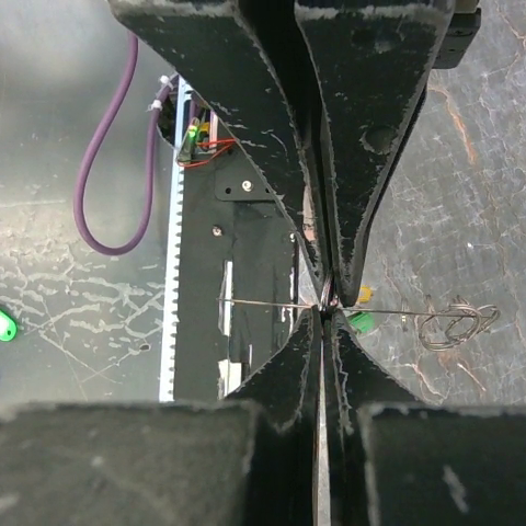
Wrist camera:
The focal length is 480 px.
Measure the gap from the fingertips to the perforated metal strip near 174,236. Answer in cm. -> 35.4 centimeters
